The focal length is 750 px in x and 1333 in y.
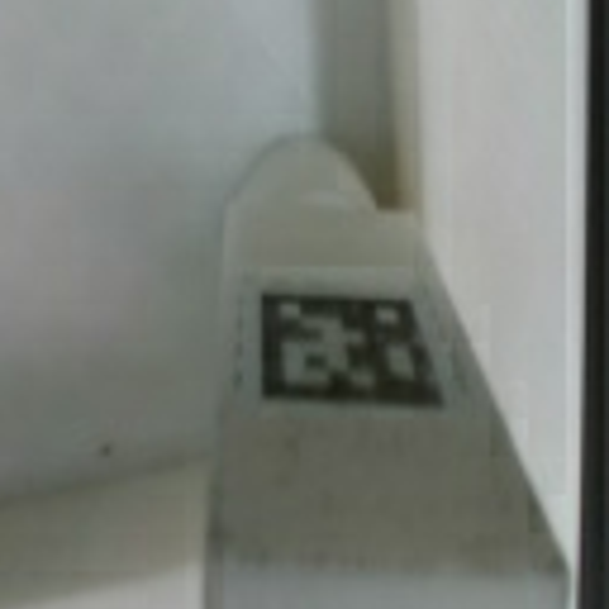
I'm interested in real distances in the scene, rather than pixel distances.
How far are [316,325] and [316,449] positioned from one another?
1.9 centimetres

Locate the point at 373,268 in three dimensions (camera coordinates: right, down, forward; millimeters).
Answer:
(10, -3, 107)

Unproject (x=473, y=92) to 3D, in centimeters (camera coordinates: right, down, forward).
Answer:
(2.7, -1.9, 12.1)

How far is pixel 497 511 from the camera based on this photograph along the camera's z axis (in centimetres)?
7.1

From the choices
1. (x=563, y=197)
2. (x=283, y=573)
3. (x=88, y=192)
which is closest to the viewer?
(x=283, y=573)

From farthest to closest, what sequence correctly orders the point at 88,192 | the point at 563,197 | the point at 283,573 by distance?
the point at 88,192, the point at 563,197, the point at 283,573

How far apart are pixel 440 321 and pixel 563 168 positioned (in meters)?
0.040

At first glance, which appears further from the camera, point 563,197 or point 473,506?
point 563,197

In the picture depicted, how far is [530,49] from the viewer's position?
0.393 feet

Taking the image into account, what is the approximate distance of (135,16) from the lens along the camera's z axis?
0.141 m

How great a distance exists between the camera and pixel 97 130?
0.144 m

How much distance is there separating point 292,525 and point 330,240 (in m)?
0.048

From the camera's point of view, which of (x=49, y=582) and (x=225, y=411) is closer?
(x=225, y=411)

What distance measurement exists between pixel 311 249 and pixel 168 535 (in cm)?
5.0

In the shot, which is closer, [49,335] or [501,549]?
[501,549]

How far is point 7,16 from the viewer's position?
5.48 inches

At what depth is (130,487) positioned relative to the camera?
153 millimetres

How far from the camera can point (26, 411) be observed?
153 millimetres

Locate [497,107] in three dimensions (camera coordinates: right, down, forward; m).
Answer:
(0.031, -0.018, 0.121)

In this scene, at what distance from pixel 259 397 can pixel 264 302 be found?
0.017 metres

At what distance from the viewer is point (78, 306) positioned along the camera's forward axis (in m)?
0.150

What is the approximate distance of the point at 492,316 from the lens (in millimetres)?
128
